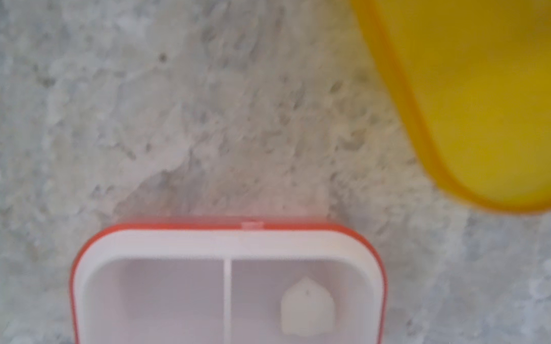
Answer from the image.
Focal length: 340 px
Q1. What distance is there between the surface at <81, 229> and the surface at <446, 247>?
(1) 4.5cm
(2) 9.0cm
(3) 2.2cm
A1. (2)

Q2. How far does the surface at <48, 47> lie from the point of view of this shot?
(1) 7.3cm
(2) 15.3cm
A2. (1)

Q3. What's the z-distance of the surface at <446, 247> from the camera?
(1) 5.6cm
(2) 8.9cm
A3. (2)

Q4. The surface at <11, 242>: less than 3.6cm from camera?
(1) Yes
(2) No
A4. (2)

